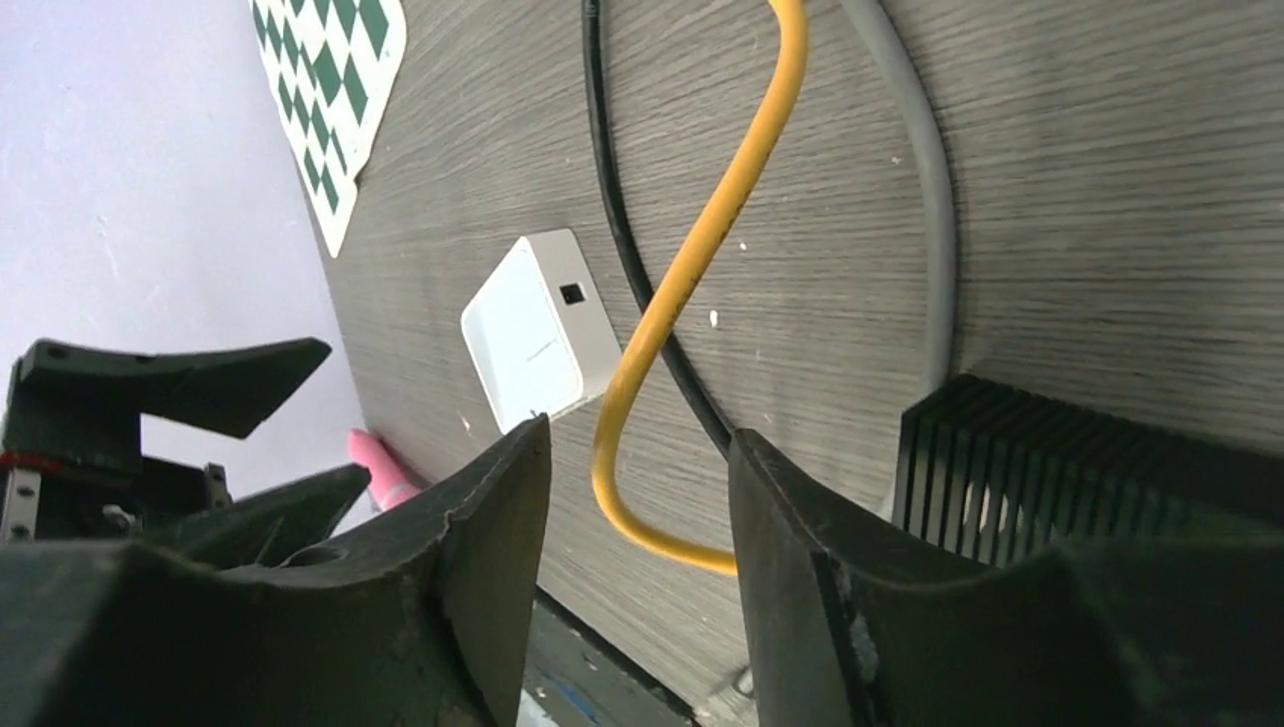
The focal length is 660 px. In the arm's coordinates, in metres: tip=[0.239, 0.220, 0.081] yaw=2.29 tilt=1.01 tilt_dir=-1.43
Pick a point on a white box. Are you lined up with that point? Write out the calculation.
White box: pixel (541, 341)
Where the gripper would land if lowered vertically: (829, 369)
Error right in the image ≈ -0.125 m
Error up in the image ≈ -0.025 m, after correcting for the viewing angle (in raw pixels, the point is above the landing spot)
Image right, in the arm's axes = (cos(yaw), sin(yaw)) = (cos(2.29), sin(2.29)) = (-0.659, 0.752)
Image up, in the arm's axes = (-sin(yaw), cos(yaw)) = (-0.752, -0.659)
Move = error right * image right + error up * image up = -0.125 * (-0.659, 0.752) + (-0.025) * (-0.752, -0.659) = (0.101, -0.078) m
Target = tip + move = (0.239, 0.220) + (0.101, -0.078) = (0.340, 0.142) m
Length of the move = sqrt(0.101^2 + (-0.078)^2) = 0.128 m
Lined up (within 0.02 m)? 0.128 >= 0.02, so no
